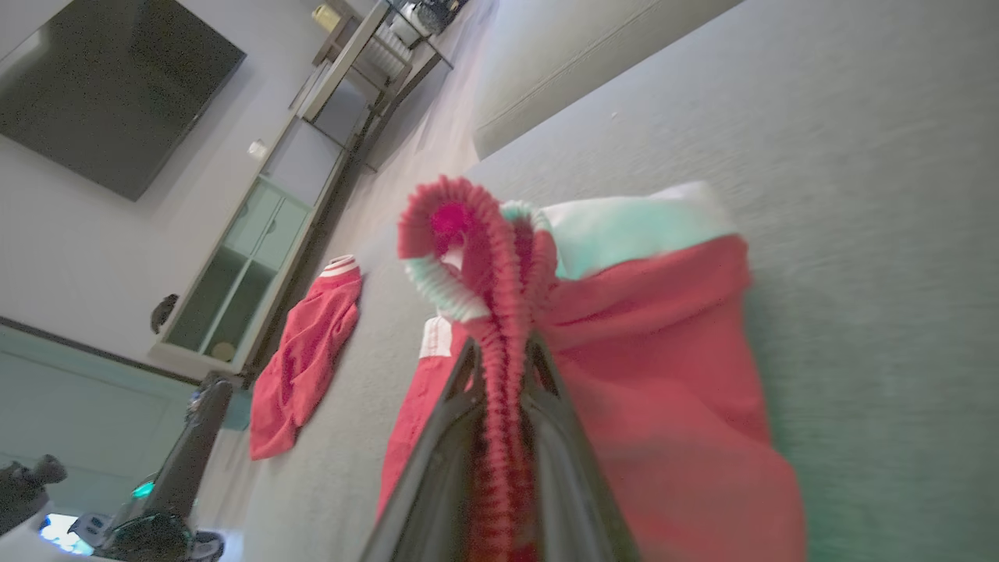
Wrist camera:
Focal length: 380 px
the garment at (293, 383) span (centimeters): 26
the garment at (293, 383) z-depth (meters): 0.43
